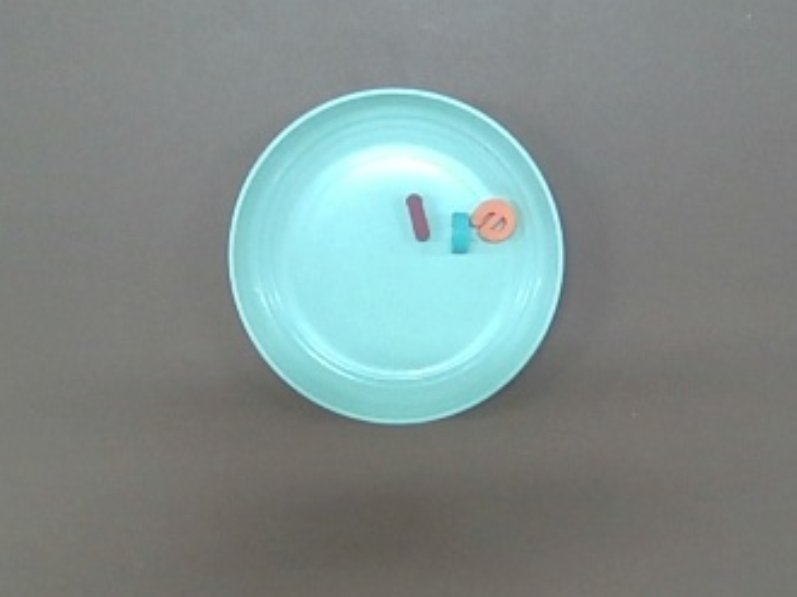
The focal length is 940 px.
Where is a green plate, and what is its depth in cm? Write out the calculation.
Location: (399, 329)
Endpoints: (230, 256), (563, 256)
Size in pixels = 563 - 230 = 333 px
Physical size ≈ 19.7 cm
Distance from the camera = focal length × physical size / size in pixels = 940 × 19.7 / 333 = 55.6 cm
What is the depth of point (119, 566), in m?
0.61
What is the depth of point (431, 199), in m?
0.56
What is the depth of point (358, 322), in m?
0.58
